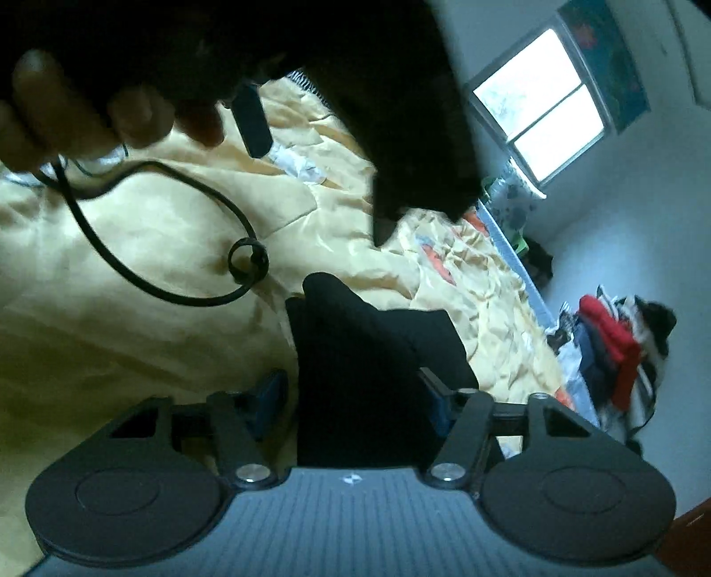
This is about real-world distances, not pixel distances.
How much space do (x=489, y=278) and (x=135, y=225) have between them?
0.585 metres

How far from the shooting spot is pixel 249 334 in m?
0.157

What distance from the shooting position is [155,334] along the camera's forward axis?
119 millimetres

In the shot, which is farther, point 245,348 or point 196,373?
point 245,348

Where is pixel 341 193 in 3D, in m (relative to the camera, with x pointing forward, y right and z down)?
(0.337, -0.015, -0.111)

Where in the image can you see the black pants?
(373,363)

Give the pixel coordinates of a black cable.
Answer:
(147,266)

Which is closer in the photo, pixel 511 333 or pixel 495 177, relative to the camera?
pixel 511 333

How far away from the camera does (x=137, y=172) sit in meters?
0.156

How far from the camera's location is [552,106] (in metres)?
1.845

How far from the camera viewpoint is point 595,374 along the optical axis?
138.2 centimetres

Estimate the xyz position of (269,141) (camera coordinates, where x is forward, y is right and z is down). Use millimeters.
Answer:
(200, -58, -106)

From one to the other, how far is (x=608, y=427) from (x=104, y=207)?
218.3 cm

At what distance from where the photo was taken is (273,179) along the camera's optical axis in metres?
0.264

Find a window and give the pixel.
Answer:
(539, 119)

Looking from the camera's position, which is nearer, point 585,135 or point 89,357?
point 89,357

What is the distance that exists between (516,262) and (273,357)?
1280 millimetres

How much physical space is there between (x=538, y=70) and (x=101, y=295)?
8.657ft

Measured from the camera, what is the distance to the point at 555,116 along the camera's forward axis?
190.6 centimetres

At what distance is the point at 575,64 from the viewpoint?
1.577 meters
